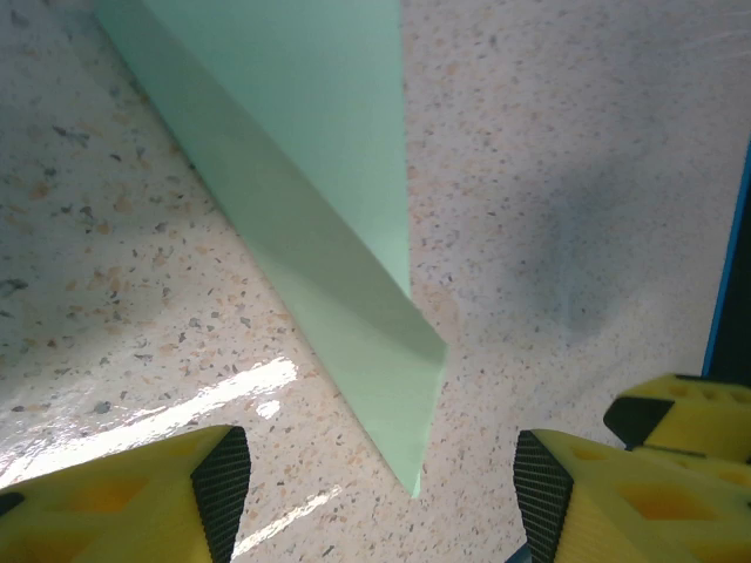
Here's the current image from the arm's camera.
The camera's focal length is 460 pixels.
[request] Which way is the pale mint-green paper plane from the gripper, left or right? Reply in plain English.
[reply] Horizontally, the pale mint-green paper plane is offset from the gripper to the left.
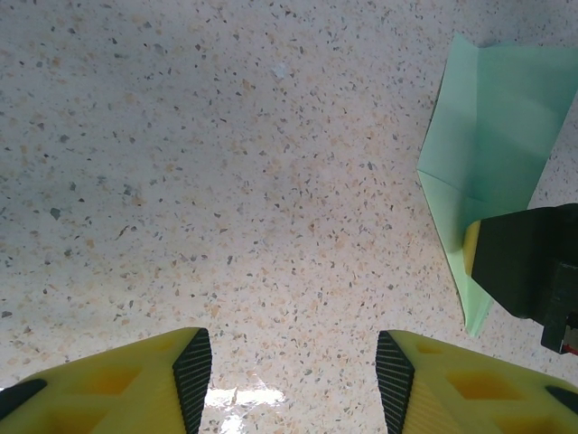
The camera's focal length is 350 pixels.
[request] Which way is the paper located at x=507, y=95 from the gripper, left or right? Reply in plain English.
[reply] Horizontally, the paper is offset from the gripper to the right.
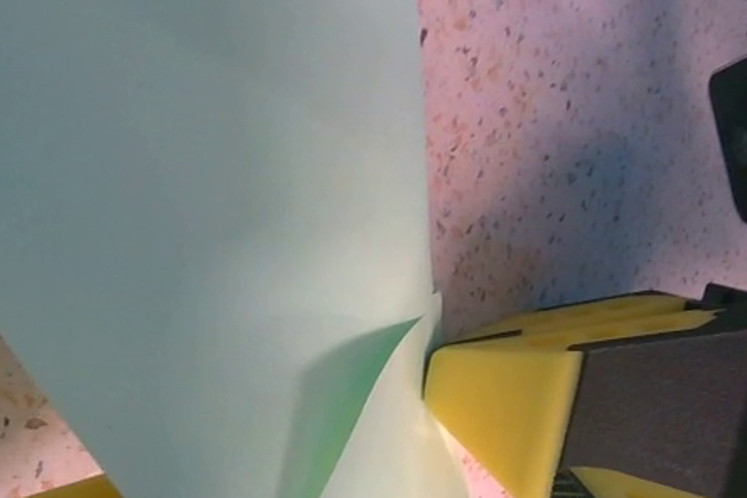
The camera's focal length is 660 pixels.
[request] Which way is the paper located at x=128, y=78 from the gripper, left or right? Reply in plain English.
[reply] Horizontally, the paper is offset from the gripper to the left.
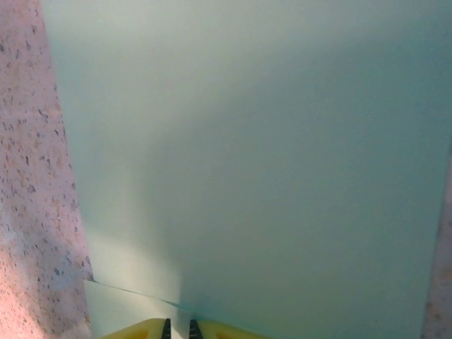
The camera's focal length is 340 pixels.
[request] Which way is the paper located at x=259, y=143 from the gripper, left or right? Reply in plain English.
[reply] Horizontally, the paper located at x=259, y=143 is offset from the gripper to the right.
